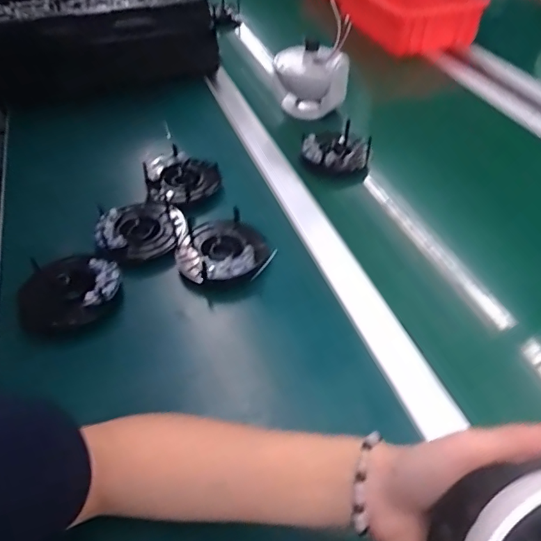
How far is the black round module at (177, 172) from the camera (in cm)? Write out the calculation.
Endpoints: (144, 175), (221, 175)
Physical span ≈ 10.5 cm
Span in the image = 221 − 144 = 77 px
Focal length ≈ 470 px
Depth = focal length × physical span ÷ span in the image = 470 × 10.5 ÷ 77 = 64.1 cm
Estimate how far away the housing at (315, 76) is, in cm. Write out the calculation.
Endpoints: (311, 41), (311, 120)
Physical span ≈ 13.0 cm
Span in the image = 120 − 41 = 79 px
Depth = focal length × physical span ÷ span in the image = 470 × 13.0 ÷ 79 = 77.3 cm
